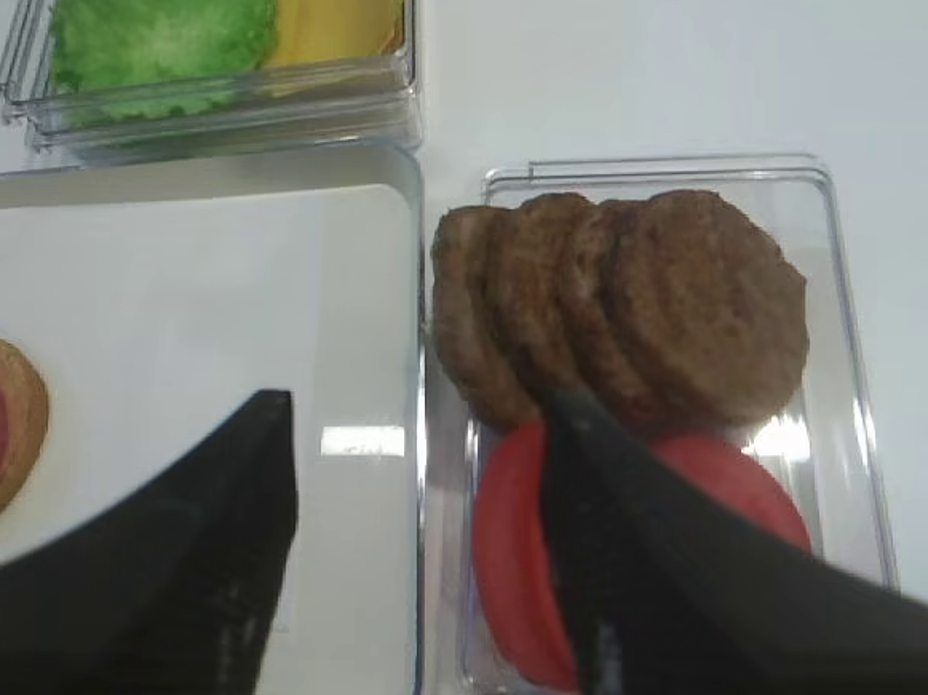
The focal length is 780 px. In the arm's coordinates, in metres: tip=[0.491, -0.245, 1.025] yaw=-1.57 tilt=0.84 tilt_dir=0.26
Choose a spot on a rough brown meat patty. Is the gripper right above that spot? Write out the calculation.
Rough brown meat patty: pixel (475, 363)
Going straight down, the gripper lands at: (556, 565)
Error right in the picture ≈ -0.016 m
Error up in the picture ≈ 0.057 m
Picture right, in the arm's axes = (cos(yaw), sin(yaw)) = (cos(-1.57), sin(-1.57)) = (0.001, -1.000)
Picture up, in the arm's axes = (-sin(yaw), cos(yaw)) = (1.000, 0.001)
Move = error right · picture right + error up · picture up = -0.016 · (0.001, -1.000) + 0.057 · (1.000, 0.001) = (0.057, 0.016) m
Target = tip + move = (0.491, -0.245) + (0.057, 0.016) = (0.548, -0.229) m
Length of the move = √(0.057² + 0.016²) = 0.059 m
Lined up (within 0.02 m)? 0.059 ≥ 0.02, so no
